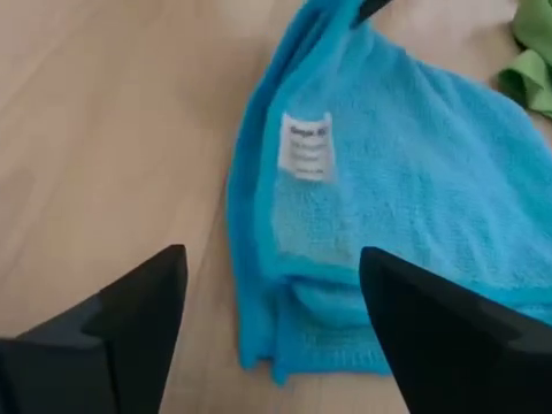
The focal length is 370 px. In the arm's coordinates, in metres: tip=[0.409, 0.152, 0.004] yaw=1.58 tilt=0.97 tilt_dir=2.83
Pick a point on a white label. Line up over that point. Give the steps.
White label: at (307, 146)
Where the gripper would land: (248, 281)
Error right in the picture ~ 0.024 m
Error up in the picture ~ 0.056 m
Picture right, in the arm's axes = (cos(yaw), sin(yaw)) = (cos(1.58), sin(1.58)) = (-0.009, 1.000)
Picture up, in the arm's axes = (-sin(yaw), cos(yaw)) = (-1.000, -0.009)
Move = error right * picture right + error up * picture up = 0.024 * (-0.009, 1.000) + 0.056 * (-1.000, -0.009) = (-0.056, 0.023) m
New position = tip + move = (0.409, 0.152) + (-0.056, 0.023) = (0.353, 0.175) m
Length of the move = sqrt((-0.056)**2 + 0.023**2) = 0.061 m
Already lined up (within 0.02 m)? 0.061 >= 0.02, so no
